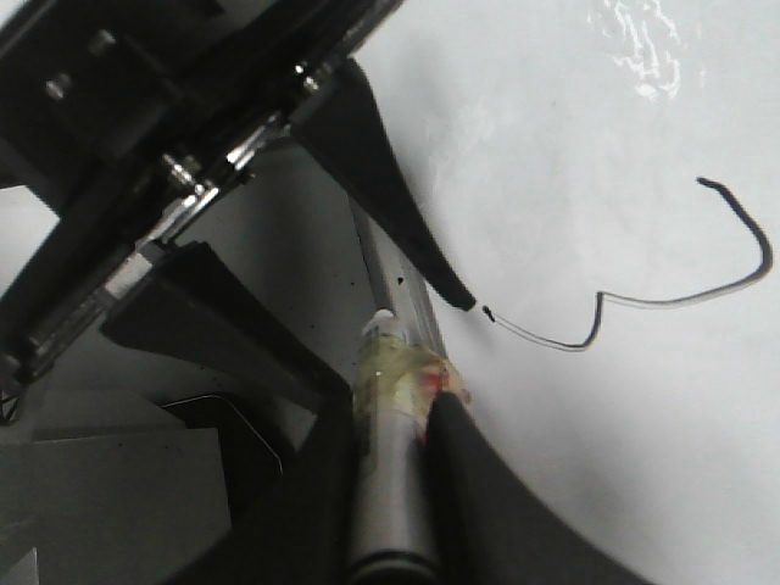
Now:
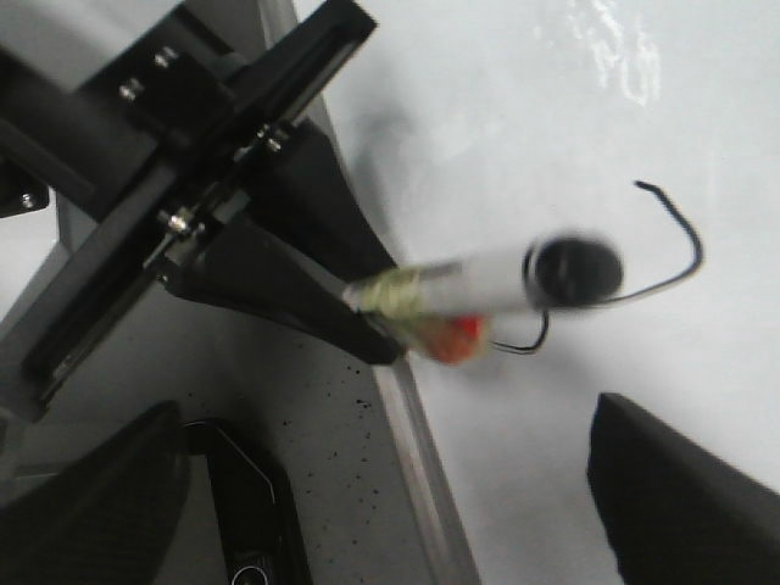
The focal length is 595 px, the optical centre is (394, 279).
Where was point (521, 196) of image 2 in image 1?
[572, 188]
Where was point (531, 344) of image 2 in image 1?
[581, 342]
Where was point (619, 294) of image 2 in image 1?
[682, 294]
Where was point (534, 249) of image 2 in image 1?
moved
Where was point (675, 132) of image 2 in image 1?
[747, 127]
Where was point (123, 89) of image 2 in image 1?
moved
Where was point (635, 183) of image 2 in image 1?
[698, 180]
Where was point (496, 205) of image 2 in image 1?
[545, 196]
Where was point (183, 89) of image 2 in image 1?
moved
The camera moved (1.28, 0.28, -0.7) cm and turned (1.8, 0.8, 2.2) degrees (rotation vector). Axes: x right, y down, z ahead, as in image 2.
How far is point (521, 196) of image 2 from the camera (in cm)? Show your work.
Match in image 1: (572, 188)
Lens distortion: small
Without the rotation = (572, 188) rotated by (-1.8, -0.8, -2.2) degrees = (559, 201)
Parallax in x = 559 - 521 = 38 px
Pixels from centre = 559 - 394 = 165 px
Depth = (focal length · move right - pixels from centre · move ahead) / parallax = (595 · 1.28 - 165 · (-0.7)) / 38 = (761.6 - (-115.5)) / 38 = 877.1 / 38 = 23.1 cm
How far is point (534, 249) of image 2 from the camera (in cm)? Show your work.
Match in image 1: it moved, so can't triangulate
Depth by eye ≈ 11.2 cm
